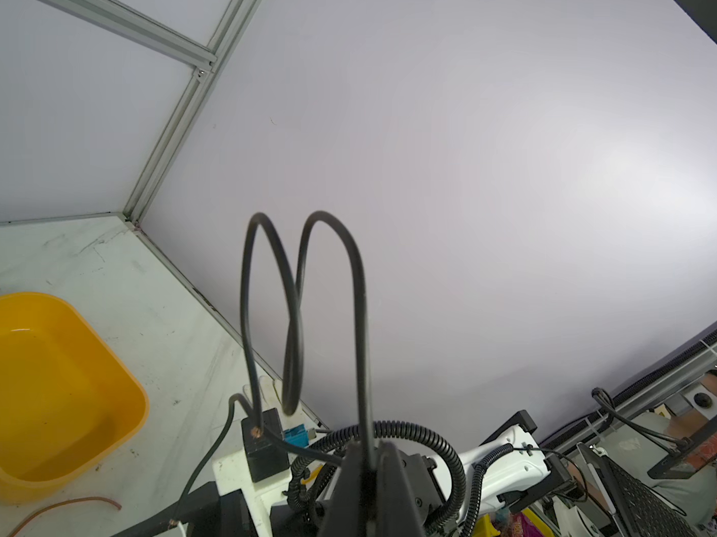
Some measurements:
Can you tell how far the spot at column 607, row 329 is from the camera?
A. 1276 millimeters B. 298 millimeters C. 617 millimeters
C.
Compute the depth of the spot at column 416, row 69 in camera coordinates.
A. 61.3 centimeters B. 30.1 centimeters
A.
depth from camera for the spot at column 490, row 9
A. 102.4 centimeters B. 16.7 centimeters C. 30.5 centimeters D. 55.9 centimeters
D.
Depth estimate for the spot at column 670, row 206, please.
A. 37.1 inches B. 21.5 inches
B.
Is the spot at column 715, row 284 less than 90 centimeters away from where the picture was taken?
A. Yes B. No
A.
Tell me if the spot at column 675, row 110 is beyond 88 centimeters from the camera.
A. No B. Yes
A.
